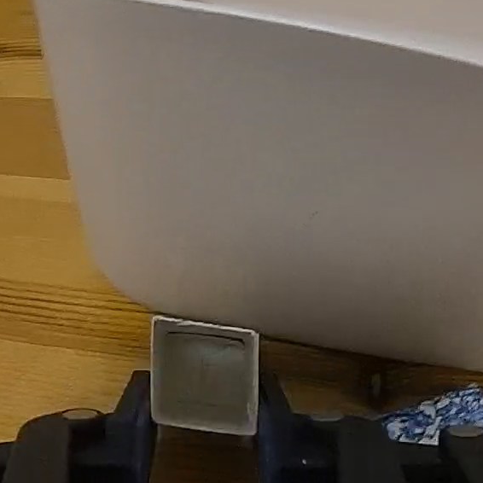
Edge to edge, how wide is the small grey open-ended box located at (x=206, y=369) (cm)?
2.3
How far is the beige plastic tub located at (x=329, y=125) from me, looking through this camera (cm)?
11.4
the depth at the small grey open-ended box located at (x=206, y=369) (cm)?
13.7
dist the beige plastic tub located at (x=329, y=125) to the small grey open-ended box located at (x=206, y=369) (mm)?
59
